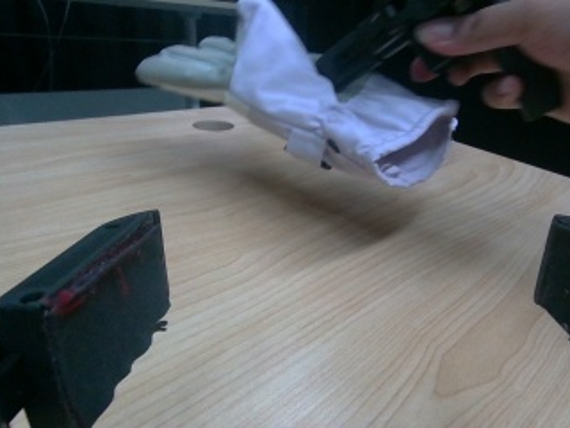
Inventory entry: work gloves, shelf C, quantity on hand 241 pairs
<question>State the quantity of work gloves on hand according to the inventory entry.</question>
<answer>241 pairs</answer>
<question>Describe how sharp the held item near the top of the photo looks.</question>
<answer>Slightly blurred, apparently by motion</answer>
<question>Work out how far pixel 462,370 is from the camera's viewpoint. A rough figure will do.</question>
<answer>approximately 0.17 meters</answer>
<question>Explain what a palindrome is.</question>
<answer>A palindrome is a word or phrase that reads the same forwards and backwards.</answer>
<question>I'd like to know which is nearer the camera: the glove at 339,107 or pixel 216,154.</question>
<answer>the glove at 339,107</answer>
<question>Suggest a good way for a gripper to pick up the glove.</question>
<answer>Pinch the soft fabric cuff</answer>
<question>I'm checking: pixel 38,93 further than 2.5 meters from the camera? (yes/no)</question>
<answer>no</answer>
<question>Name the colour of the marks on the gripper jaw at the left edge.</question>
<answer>Red</answer>
